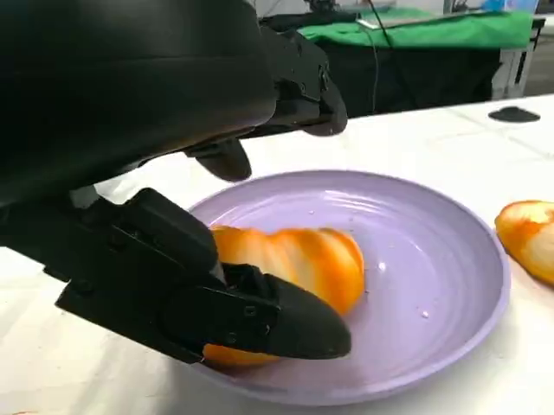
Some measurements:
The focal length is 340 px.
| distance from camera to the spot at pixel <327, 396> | 0.116m |
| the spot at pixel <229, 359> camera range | 0.144m |
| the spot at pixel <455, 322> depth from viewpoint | 0.165m |
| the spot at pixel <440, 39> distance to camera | 0.711m |
